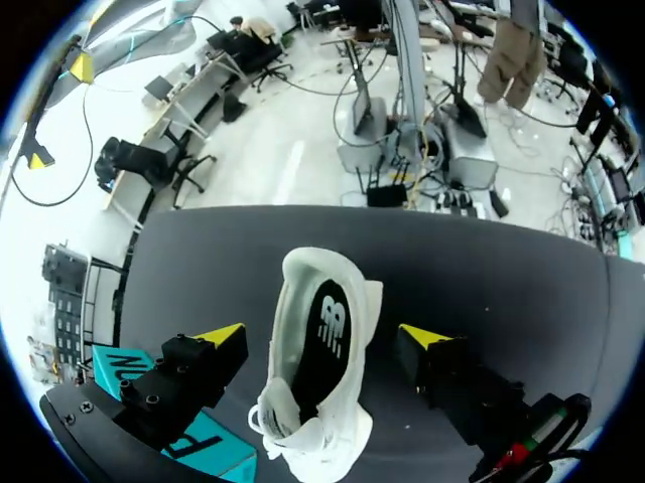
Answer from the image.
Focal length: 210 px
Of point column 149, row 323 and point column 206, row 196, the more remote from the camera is point column 206, row 196.
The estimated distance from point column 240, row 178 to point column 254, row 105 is 4 ft.
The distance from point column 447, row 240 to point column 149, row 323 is 2 ft.
